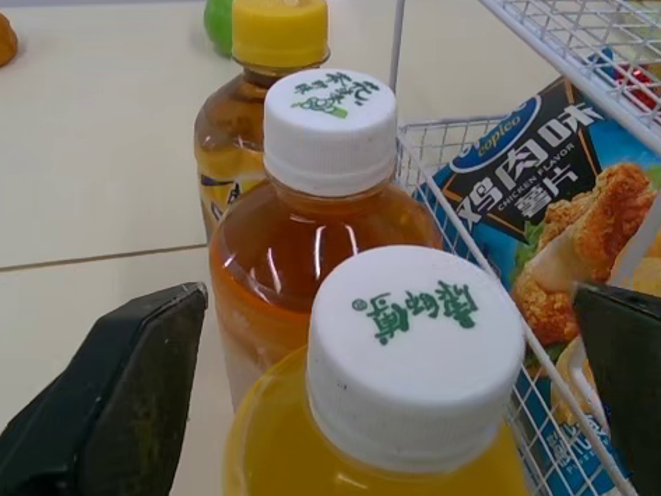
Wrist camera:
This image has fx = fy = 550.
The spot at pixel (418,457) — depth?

~0.071 m.

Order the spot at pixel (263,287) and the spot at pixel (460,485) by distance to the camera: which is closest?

The spot at pixel (460,485).

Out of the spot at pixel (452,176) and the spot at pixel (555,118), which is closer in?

The spot at pixel (555,118).

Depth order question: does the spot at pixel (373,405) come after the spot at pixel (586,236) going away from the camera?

No.

